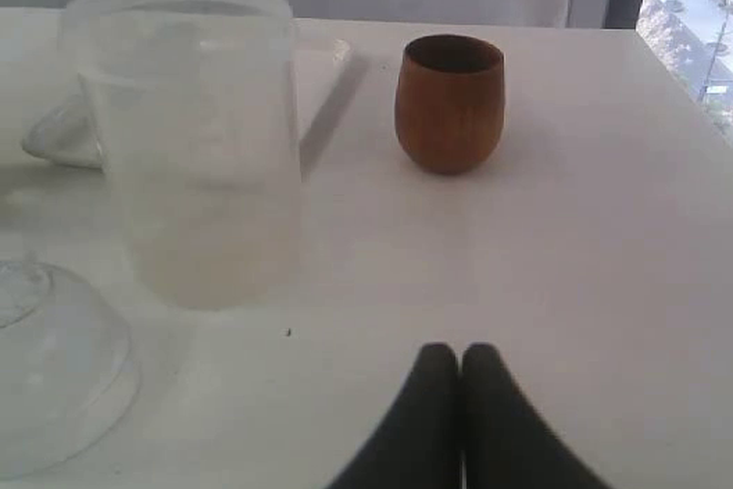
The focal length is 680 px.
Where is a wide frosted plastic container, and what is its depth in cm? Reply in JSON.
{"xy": [183, 59], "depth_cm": 27.6}
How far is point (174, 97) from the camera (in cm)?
26.5
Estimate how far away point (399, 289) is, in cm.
36.8
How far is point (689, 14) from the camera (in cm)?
189.4
